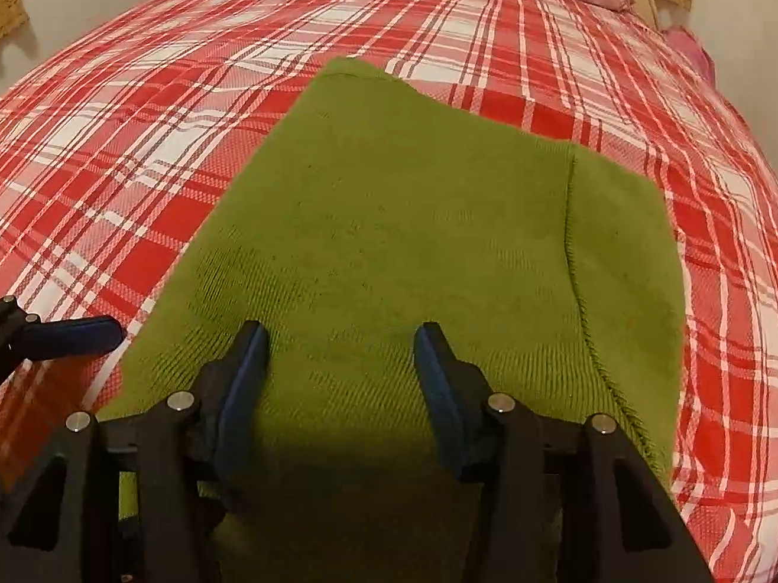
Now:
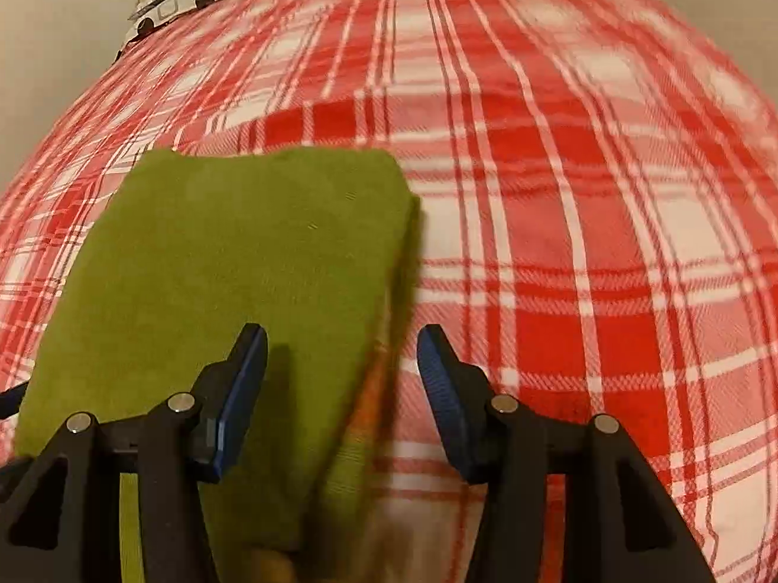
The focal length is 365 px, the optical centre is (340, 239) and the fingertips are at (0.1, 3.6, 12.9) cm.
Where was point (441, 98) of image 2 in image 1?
[642, 154]
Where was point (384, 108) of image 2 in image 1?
[598, 139]
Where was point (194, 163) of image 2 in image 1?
[425, 100]
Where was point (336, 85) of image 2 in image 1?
[532, 92]
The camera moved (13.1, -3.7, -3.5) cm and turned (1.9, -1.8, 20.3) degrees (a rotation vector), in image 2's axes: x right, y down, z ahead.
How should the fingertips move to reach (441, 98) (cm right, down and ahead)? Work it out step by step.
In image 1: (642, 154)
Lens distortion: too large to triangulate
Estimated depth ≈ 24.0 cm
Right of the camera ≈ 7.3 cm
Down from the camera ≈ -10.1 cm
From the fingertips = (right, down, depth) - fingertips = (7.3, -10.1, 24.0) - (0.1, 3.6, 12.9) = (7.2, -13.7, 11.1) cm
Between the fingers? no
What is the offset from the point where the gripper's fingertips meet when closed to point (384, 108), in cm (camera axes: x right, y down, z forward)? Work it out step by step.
In image 1: (598, 139)
Lens distortion: too large to triangulate
Estimated depth ≈ 25.0 cm
Right of the camera ≈ 3.2 cm
Down from the camera ≈ -9.4 cm
From the fingertips = (right, down, depth) - fingertips = (3.2, -9.4, 25.0) - (0.1, 3.6, 12.9) = (3.1, -13.0, 12.1) cm
Between the fingers? no
